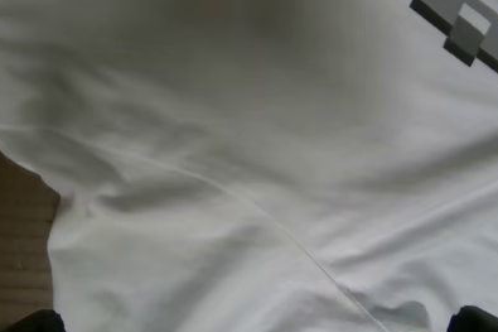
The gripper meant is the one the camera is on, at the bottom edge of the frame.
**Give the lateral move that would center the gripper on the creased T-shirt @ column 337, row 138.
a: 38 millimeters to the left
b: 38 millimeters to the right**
b

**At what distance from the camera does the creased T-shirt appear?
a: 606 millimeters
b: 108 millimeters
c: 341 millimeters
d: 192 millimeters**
d

